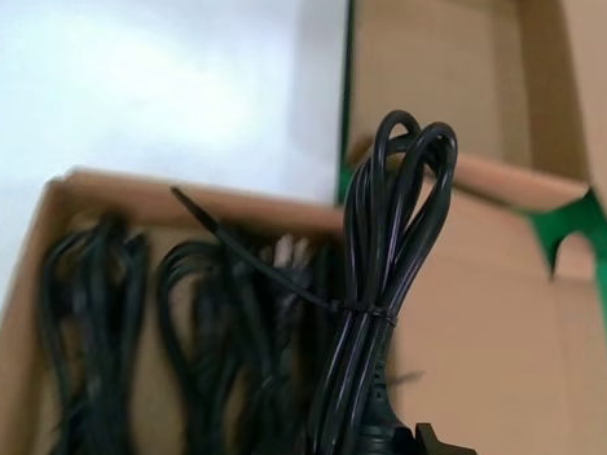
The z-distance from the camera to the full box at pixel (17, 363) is 25.3 centimeters.
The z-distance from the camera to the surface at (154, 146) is 34.6 centimeters.
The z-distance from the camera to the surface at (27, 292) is 26.2 centimeters.
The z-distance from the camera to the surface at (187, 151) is 35.1 centimeters.
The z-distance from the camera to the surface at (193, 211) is 29.4 centimeters.
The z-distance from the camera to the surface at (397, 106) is 41.4 centimeters.
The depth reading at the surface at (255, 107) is 37.7 centimeters.
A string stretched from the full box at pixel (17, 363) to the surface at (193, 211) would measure 11.6 centimeters.
